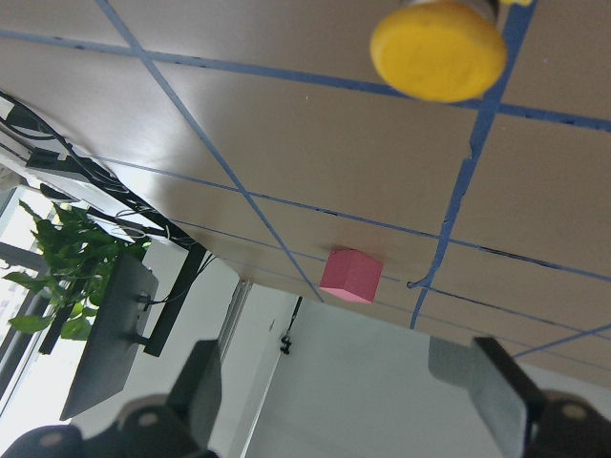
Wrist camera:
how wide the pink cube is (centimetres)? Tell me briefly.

7.6 centimeters wide.

